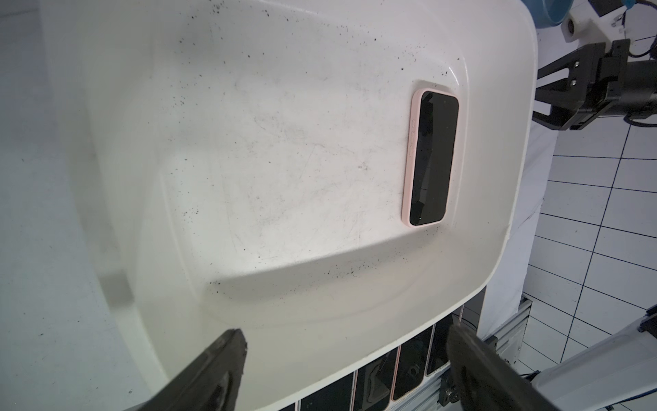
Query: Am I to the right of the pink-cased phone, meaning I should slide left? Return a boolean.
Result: False
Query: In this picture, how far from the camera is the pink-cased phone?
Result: 25.0 cm.
